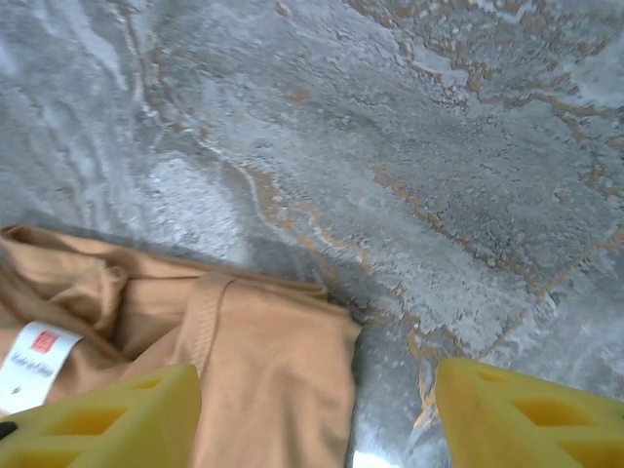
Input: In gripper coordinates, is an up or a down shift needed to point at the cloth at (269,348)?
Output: down
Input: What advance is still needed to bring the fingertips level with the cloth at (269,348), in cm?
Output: 4.6 cm
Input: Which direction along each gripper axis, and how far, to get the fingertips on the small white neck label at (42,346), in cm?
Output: 11.4 cm to the left, 3.8 cm down, 5.4 cm forward
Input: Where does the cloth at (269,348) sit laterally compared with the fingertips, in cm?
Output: 1.8 cm to the left
